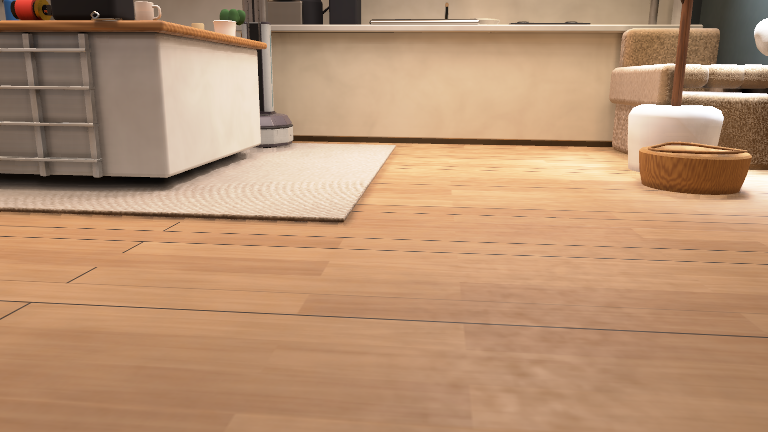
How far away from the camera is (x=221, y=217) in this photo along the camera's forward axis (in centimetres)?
212.4

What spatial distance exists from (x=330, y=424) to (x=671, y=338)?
740mm

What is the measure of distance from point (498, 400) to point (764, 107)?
3.280m

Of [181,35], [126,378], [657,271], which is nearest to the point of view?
[126,378]

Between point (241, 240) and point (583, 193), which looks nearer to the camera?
point (241, 240)

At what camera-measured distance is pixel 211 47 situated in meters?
2.951

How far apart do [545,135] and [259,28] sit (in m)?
2.361

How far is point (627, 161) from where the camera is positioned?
12.463ft

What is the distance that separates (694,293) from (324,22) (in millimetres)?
4351

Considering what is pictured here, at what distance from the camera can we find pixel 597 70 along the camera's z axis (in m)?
4.446

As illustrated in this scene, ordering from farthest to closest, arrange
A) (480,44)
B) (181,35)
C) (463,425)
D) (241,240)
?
(480,44) > (181,35) > (241,240) > (463,425)

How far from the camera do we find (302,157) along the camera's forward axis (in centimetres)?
368.4

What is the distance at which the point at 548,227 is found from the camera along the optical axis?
81.13 inches

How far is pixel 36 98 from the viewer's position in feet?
8.125

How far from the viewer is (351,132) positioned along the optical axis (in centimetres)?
474.3

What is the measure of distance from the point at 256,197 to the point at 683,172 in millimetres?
1967

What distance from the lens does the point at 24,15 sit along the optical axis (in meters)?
2.815

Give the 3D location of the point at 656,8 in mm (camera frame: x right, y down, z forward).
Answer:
(2088, -1590, 4388)

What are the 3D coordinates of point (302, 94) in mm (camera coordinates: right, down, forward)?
(-670, -1000, 4711)

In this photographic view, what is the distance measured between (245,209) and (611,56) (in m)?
3.401

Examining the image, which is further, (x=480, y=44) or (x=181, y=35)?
(x=480, y=44)

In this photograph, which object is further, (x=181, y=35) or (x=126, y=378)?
(x=181, y=35)

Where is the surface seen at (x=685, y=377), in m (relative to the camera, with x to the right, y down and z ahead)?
(0.537, 0.288, 1.020)
